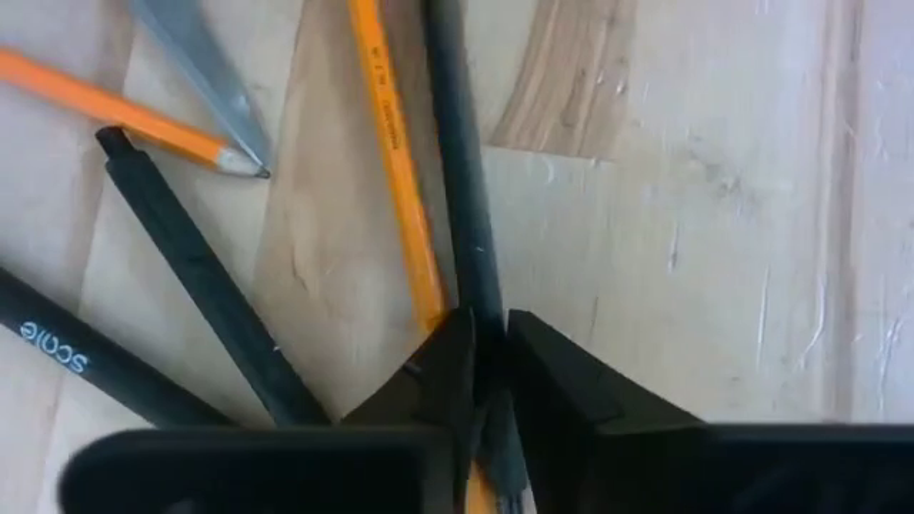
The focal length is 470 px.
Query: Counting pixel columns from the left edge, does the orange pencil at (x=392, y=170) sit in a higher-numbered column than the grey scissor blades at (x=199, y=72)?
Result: Yes
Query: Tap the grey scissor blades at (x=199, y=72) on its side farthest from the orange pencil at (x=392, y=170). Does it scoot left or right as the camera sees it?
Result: Right
